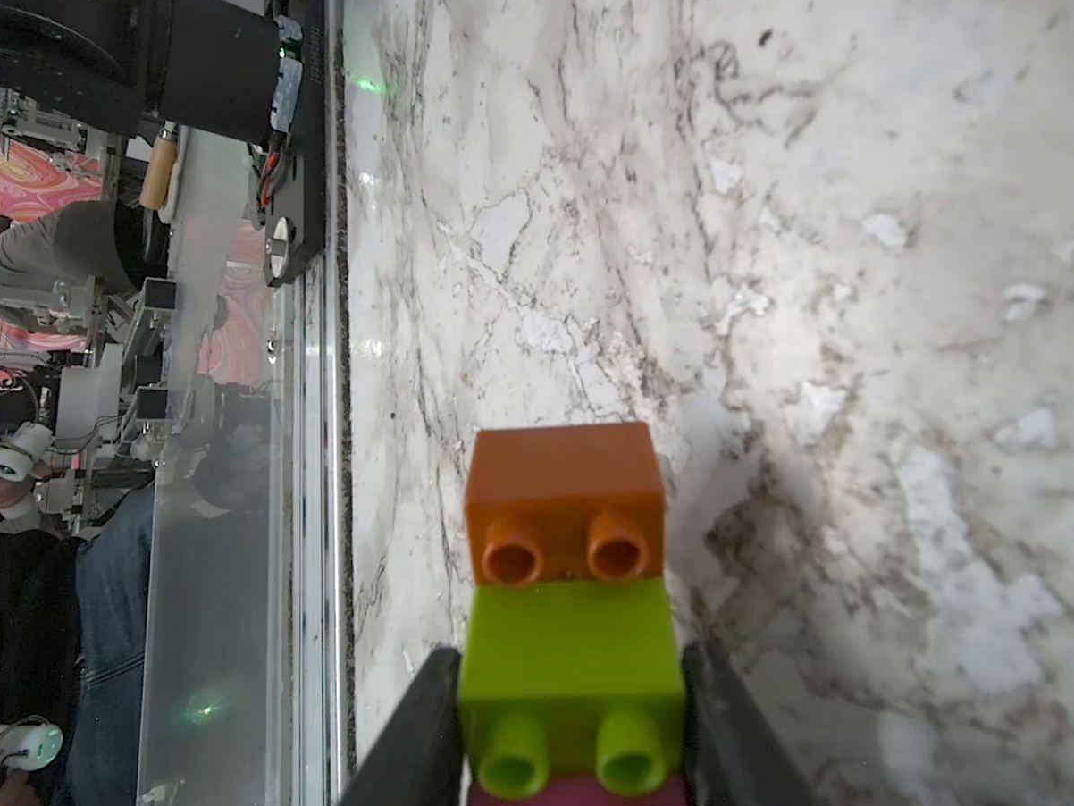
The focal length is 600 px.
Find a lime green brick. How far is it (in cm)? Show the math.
Position in the image: (572, 675)
Edge pixels: (459, 695), (683, 684)
Size in the image = sqrt((683 - 459)^2 + (695 - 684)^2) = 224 px
Actual size: about 2.9 cm
Distance from the camera = focal length * actual size / size in the image = 600 * 2.9 / 224 = 7.8 cm
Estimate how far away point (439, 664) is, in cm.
8.8
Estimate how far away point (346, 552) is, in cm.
25.2
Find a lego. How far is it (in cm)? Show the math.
Position in the image: (566, 489)
Edge pixels: (464, 510), (664, 500)
Size in the image = sqrt((664 - 464)^2 + (510 - 500)^2) = 200 px
Actual size: about 3.0 cm
Distance from the camera = focal length * actual size / size in the image = 600 * 3.0 / 200 = 9.0 cm
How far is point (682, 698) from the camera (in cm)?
7.8
